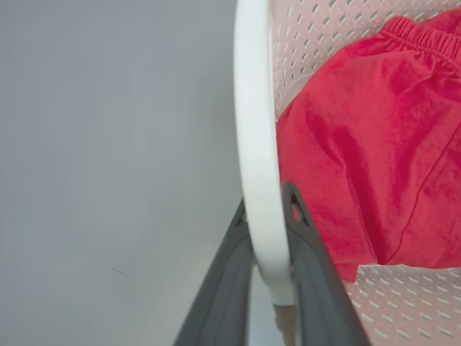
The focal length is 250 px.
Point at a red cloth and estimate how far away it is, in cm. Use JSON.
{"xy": [435, 147], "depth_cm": 16.3}
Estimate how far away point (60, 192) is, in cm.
21.8
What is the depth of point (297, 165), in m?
0.167
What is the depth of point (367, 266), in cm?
18.2
